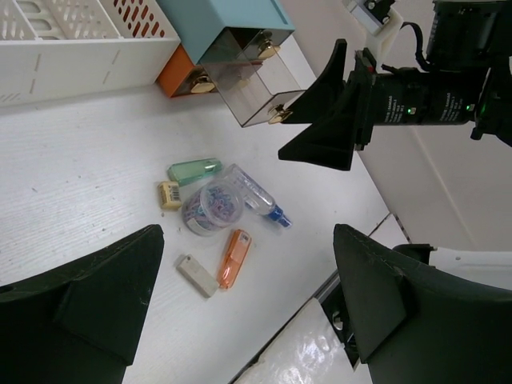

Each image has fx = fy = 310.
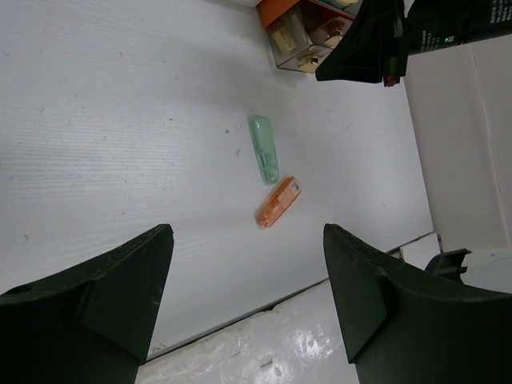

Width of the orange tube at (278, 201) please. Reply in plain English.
About 0.028 meters.
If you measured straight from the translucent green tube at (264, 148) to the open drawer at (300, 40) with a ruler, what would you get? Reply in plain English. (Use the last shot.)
Around 0.154 meters, point to point.
